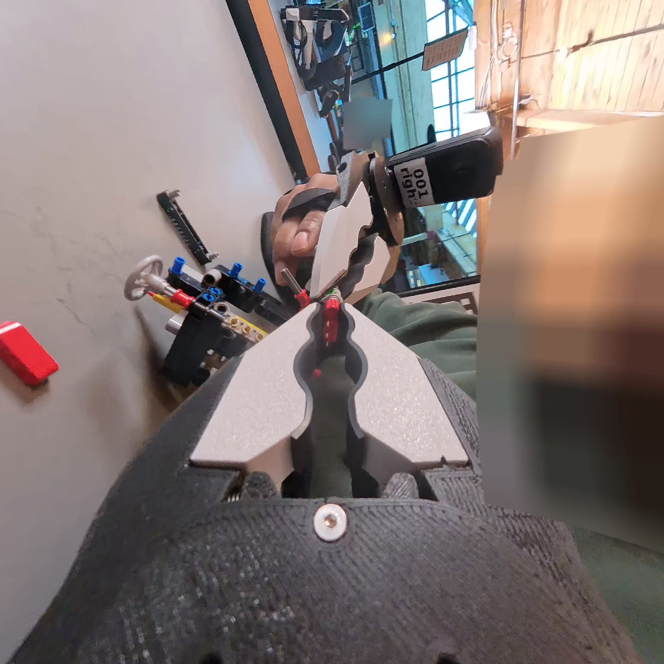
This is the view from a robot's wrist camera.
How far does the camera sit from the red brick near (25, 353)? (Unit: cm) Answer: 10.1 cm, roughly.
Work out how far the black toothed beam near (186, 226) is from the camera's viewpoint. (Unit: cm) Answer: The camera is 20.7 cm from the black toothed beam near (186, 226).
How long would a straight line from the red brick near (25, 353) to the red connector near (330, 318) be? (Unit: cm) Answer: My estimate is 12.3 cm.
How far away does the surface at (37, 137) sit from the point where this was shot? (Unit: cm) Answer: That's 13.0 cm.
